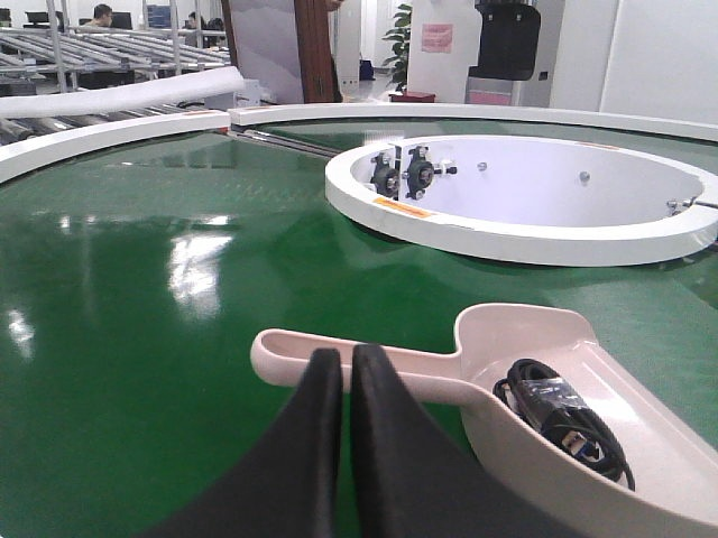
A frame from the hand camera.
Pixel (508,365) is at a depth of 0.419 m.
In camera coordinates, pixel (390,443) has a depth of 0.081 m.
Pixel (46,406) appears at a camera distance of 0.371 m.
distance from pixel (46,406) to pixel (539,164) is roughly 0.988 m
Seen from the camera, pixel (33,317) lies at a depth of 0.481 m.
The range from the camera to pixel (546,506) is 0.273 m.
